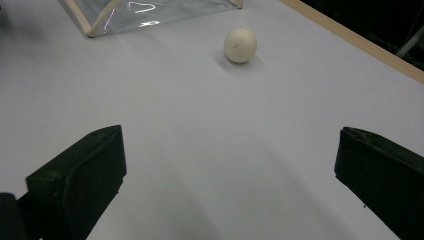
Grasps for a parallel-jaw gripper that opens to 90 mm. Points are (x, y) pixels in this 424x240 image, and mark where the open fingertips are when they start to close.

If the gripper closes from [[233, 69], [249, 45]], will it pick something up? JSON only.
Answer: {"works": true}

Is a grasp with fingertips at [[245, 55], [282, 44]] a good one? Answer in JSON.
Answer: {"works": false, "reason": "finger_hits_object"}

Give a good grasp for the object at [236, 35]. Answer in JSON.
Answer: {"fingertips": [[217, 47], [259, 56]]}

